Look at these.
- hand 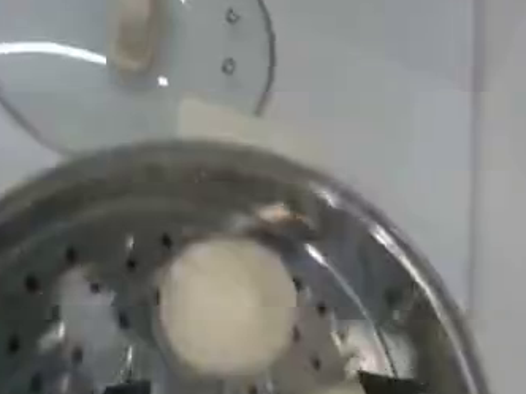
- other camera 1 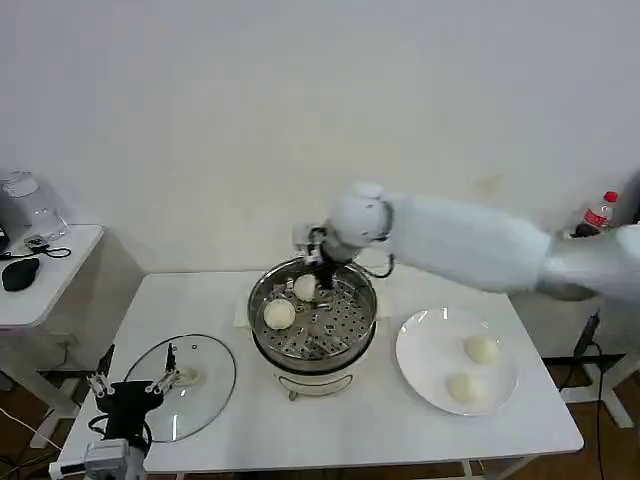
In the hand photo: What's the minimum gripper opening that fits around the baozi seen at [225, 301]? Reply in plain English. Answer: The breadth of the baozi seen at [225, 301] is about 71 mm.
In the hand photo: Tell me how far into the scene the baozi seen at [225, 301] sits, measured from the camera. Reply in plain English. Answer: Measured from the camera, the baozi seen at [225, 301] is 251 mm away.
